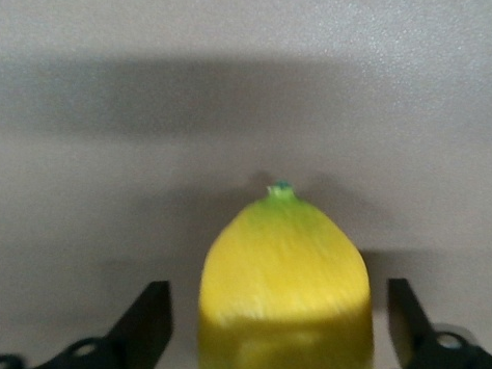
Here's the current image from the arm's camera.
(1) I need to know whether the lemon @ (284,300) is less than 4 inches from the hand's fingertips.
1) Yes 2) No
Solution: 1
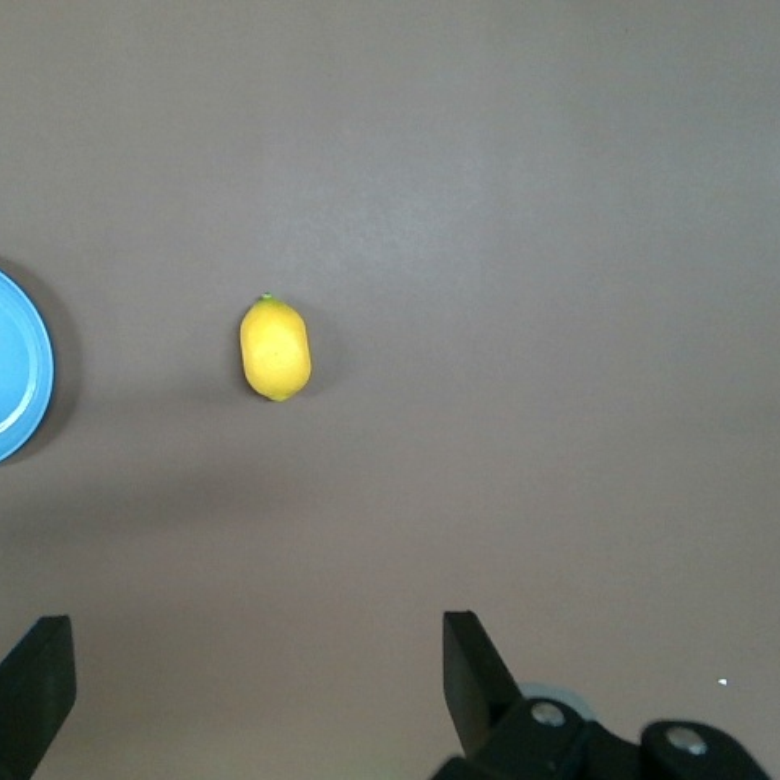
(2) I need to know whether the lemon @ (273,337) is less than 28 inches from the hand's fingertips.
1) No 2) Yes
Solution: 2
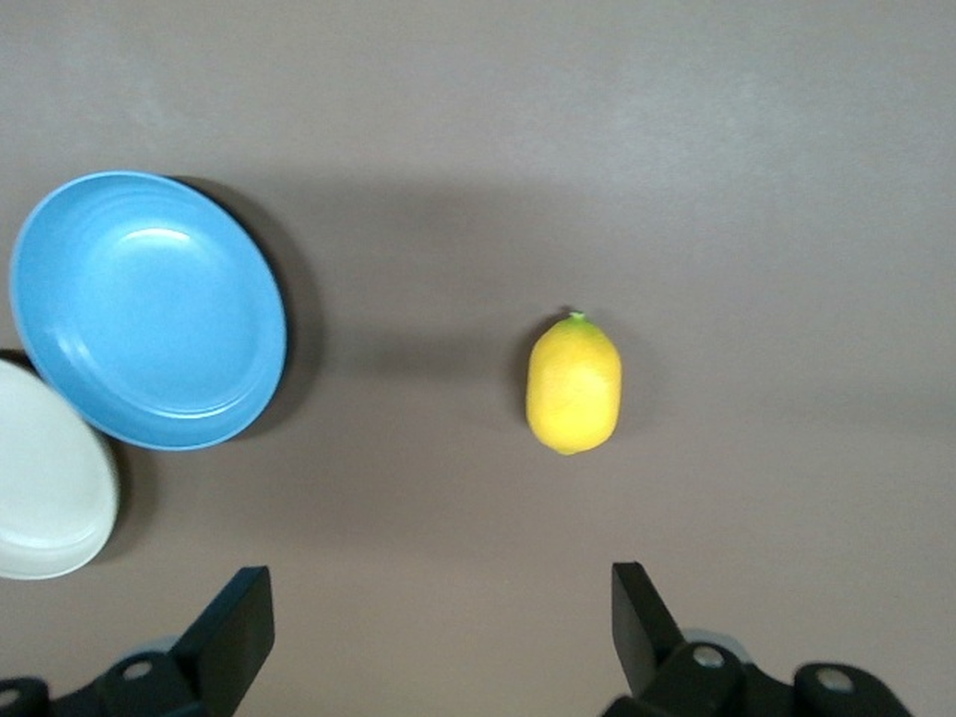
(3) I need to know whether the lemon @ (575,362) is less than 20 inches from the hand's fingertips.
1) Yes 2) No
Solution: 1
